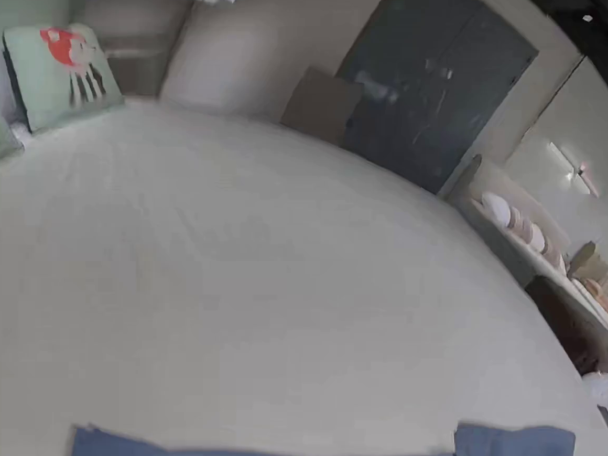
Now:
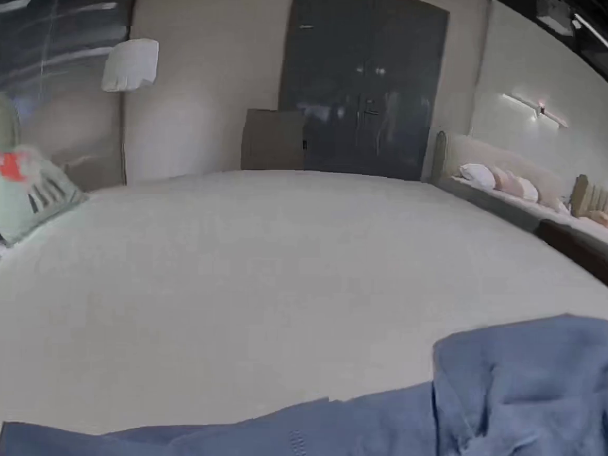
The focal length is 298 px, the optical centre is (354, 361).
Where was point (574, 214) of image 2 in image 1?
[569, 275]
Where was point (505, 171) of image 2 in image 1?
[522, 213]
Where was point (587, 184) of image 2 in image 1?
[593, 253]
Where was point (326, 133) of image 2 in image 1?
[372, 113]
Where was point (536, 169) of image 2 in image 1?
[551, 223]
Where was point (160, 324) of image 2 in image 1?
[218, 315]
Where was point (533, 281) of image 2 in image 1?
[523, 351]
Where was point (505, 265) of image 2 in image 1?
[504, 329]
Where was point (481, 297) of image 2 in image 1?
[483, 362]
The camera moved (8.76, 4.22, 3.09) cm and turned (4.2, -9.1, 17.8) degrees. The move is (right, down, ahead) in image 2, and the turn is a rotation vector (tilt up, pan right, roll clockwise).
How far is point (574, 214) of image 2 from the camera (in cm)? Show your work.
Match in image 1: (569, 275)
Lens distortion: too large to triangulate
Depth ≈ 312.1 cm
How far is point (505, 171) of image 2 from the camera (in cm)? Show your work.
Match in image 1: (522, 213)
Lens distortion: too large to triangulate
Depth ≈ 238.8 cm
